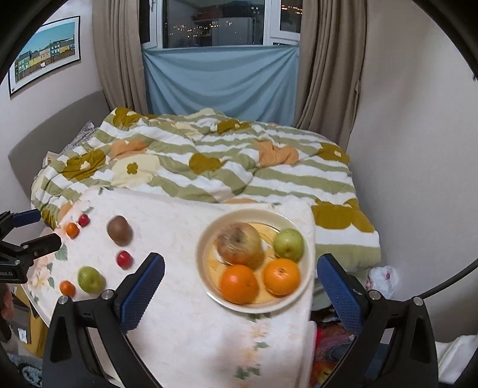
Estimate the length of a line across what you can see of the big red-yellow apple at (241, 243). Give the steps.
True span ~ 7.3 cm
Endpoints: (215, 238), (261, 248)
Span in pixels = sqrt((261 - 215)**2 + (248 - 238)**2) = 47 px
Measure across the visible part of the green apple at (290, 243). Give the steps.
True span ~ 5.4 cm
Endpoints: (273, 238), (304, 248)
Span in pixels = sqrt((304 - 273)**2 + (248 - 238)**2) = 33 px
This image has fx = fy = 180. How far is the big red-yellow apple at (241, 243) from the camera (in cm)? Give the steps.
Distance = focal length * true span / span in pixels = 180 * 7.3 / 47 = 28.0 cm
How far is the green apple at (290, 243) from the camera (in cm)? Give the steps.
Distance = focal length * true span / span in pixels = 180 * 5.4 / 33 = 29.5 cm
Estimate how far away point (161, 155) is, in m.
0.809
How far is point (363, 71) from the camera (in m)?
0.751
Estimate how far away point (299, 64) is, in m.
0.948
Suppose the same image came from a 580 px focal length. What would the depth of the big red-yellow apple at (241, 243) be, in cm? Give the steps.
Distance = focal length * true span / span in pixels = 580 * 7.3 / 47 = 90.1 cm
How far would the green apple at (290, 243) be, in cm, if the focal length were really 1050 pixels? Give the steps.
Distance = focal length * true span / span in pixels = 1050 * 5.4 / 33 = 171.8 cm
